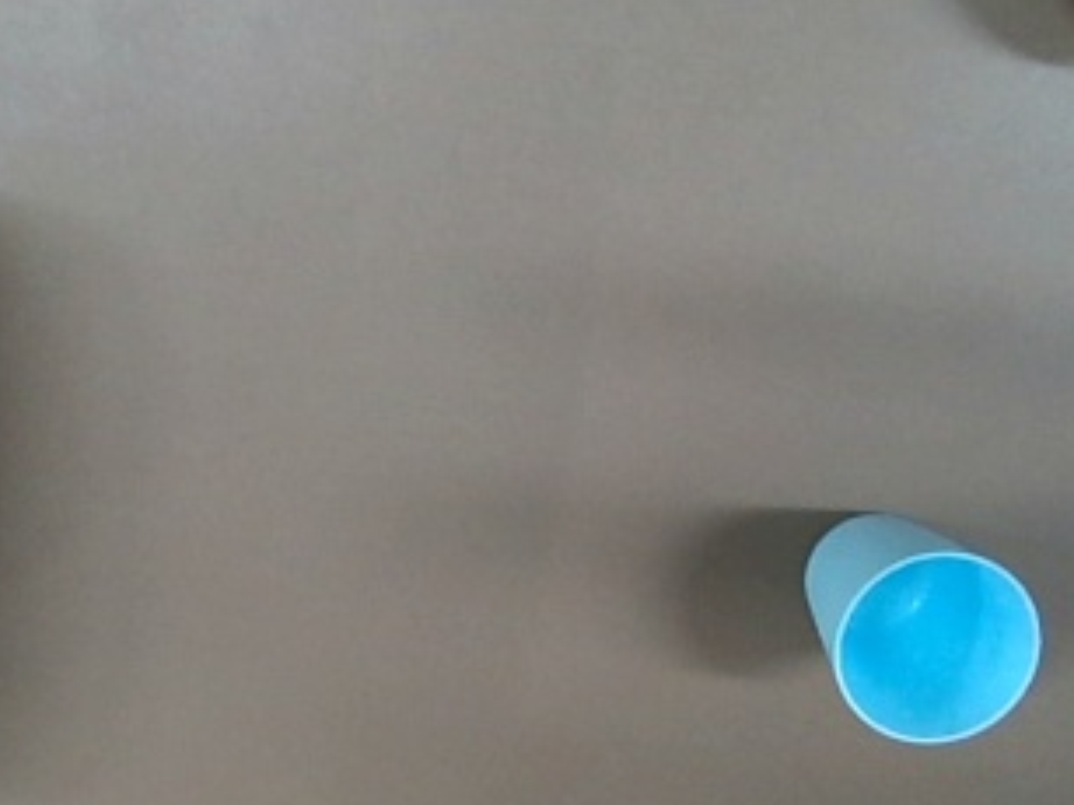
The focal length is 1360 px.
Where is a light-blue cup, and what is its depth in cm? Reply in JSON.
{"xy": [925, 631], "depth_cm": 55.9}
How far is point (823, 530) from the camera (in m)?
0.583
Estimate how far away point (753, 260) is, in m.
0.559
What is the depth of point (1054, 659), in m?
0.594
